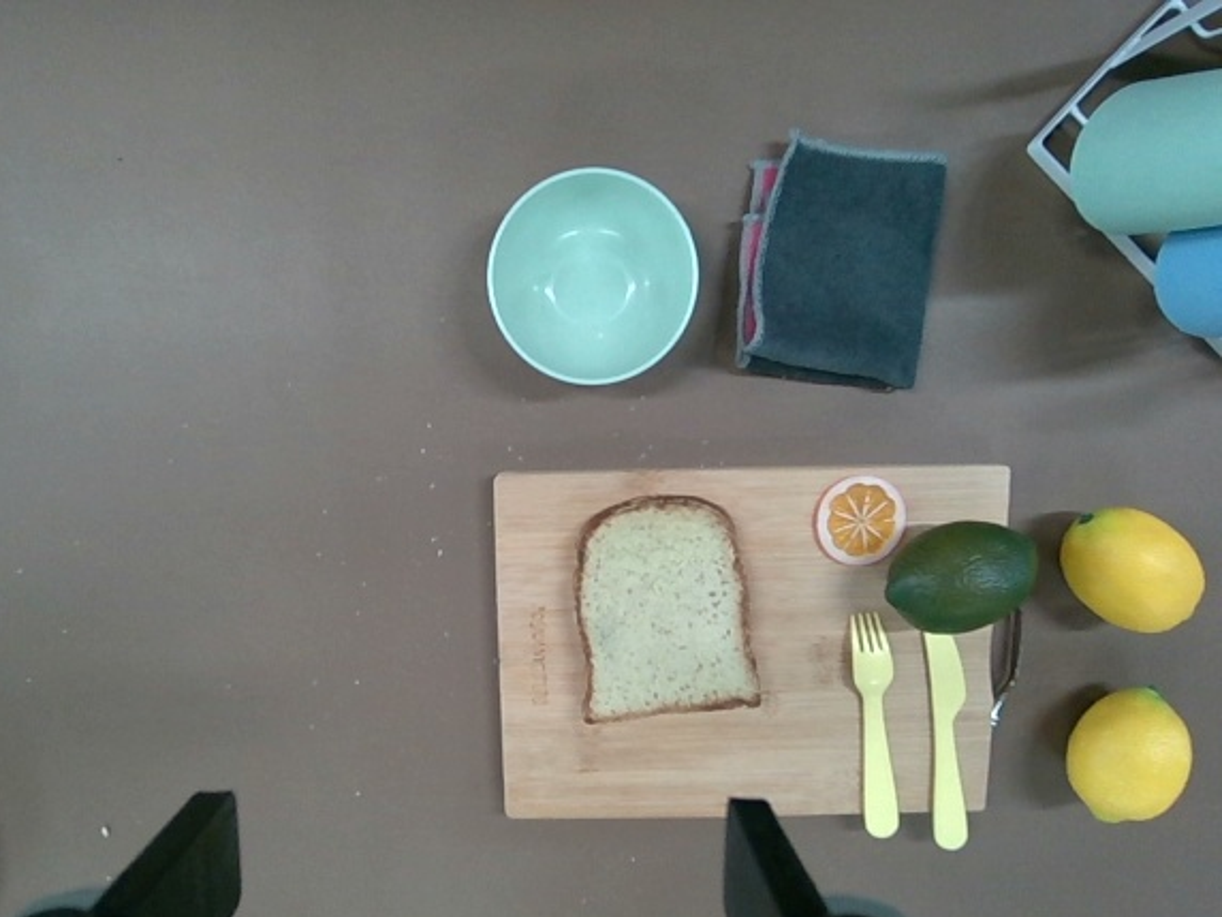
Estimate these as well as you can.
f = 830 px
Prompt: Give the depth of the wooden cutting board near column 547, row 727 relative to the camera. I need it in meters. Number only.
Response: 0.558

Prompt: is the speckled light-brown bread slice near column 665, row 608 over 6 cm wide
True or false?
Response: true

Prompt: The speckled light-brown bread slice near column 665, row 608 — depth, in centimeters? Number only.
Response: 53.9

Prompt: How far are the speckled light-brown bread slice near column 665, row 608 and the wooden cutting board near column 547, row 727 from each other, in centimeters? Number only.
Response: 11.4

